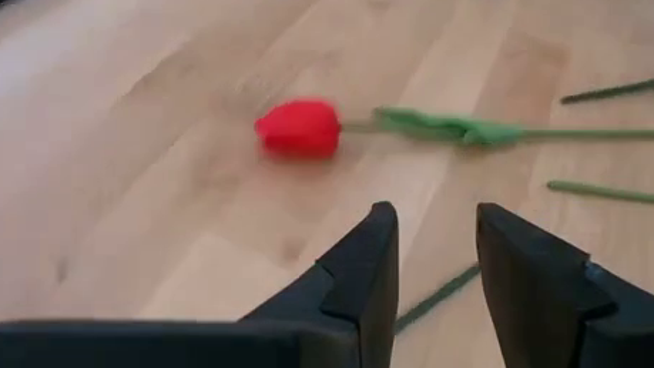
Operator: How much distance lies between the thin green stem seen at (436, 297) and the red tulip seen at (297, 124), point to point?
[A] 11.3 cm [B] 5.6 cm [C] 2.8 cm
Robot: A
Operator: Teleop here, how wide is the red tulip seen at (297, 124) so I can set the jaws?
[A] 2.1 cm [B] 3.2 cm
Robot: B
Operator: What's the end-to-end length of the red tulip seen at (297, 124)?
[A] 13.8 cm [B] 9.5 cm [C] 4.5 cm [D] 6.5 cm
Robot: C
